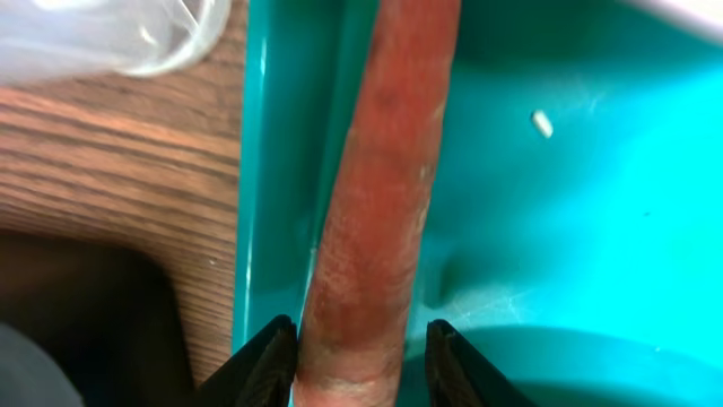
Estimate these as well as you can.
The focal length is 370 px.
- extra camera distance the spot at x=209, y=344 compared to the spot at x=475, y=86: 5cm.
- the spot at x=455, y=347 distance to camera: 7cm.
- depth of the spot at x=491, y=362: 11cm.
